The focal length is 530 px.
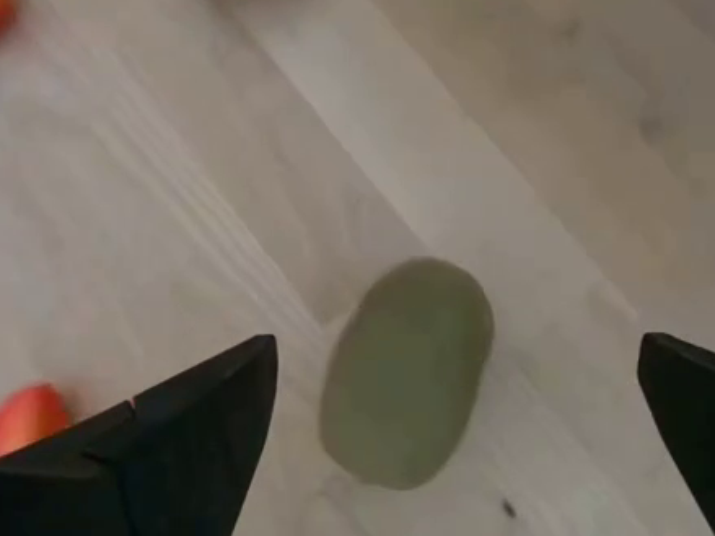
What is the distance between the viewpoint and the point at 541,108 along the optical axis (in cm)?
20.1

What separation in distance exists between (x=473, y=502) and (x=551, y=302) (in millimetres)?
77

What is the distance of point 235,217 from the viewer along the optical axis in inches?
8.16

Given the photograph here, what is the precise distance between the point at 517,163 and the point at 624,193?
0.140 feet

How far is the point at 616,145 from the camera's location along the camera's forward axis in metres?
0.196

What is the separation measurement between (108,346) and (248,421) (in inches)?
5.28

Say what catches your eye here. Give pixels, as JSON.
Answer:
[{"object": "brownish-green oval fruit", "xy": [404, 370]}]

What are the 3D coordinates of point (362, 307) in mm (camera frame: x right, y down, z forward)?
(2, 14, 197)

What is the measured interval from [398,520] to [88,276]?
0.479ft

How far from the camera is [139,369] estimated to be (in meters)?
0.203

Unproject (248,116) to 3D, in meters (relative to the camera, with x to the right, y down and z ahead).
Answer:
(-0.042, -0.060, 0.212)

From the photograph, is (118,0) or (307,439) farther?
(118,0)

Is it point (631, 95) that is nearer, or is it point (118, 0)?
point (631, 95)

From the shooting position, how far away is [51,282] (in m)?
0.211

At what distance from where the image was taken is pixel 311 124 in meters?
0.210

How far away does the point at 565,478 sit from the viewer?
18.2cm

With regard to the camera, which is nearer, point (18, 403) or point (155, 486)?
point (155, 486)

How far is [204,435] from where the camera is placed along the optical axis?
0.260ft
